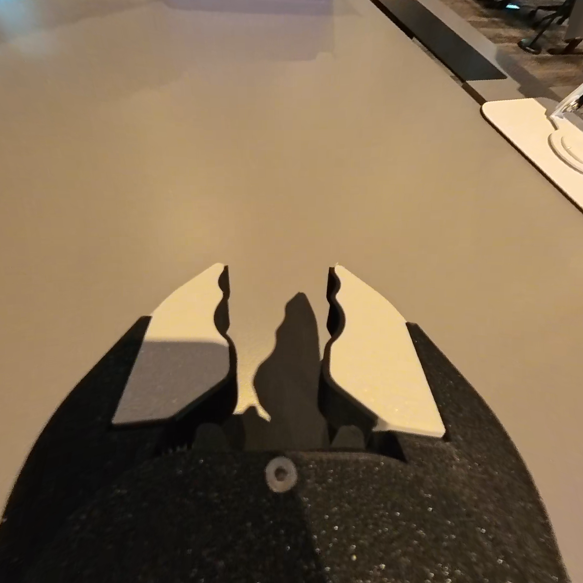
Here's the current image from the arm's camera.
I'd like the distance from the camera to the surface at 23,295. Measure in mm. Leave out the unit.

148

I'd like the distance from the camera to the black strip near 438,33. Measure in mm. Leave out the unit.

446

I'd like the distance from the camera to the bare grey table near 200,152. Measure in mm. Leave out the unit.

225

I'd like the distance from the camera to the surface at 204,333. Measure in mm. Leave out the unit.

82

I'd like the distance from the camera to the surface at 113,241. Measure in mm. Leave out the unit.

174

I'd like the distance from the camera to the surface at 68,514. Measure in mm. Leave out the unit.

46

